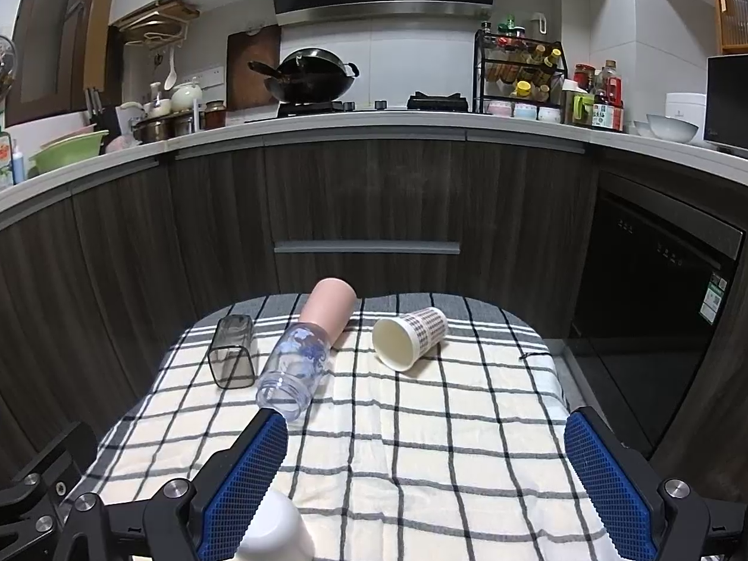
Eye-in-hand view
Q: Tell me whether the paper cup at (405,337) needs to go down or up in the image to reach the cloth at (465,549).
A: down
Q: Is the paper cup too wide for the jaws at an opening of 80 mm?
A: nope
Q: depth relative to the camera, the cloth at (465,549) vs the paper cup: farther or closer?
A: closer
